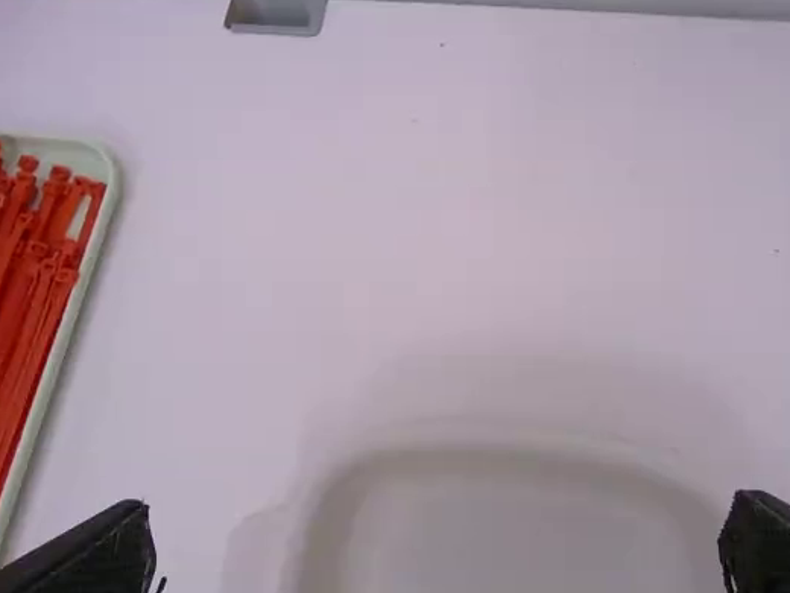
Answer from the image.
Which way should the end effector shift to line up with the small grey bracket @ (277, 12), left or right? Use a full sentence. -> To bring the tool in line with the small grey bracket @ (277, 12), nudge it left.
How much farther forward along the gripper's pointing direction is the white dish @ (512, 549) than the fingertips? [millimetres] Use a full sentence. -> The approach depth from the fingertips to the white dish @ (512, 549) is about 127 millimetres.
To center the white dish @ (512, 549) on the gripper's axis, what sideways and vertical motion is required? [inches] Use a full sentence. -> The sideways and vertical offset from the gripper's axis to the white dish @ (512, 549) is 1.3 inches right and 5.7 inches down.
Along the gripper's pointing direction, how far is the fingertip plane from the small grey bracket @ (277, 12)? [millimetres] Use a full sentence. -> Only counting the approach direction, the small grey bracket @ (277, 12) is forward of the fingertip plane by 374 millimetres.
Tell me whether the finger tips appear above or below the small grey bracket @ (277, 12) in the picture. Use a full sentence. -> The finger tips appear below the small grey bracket @ (277, 12) in the picture.
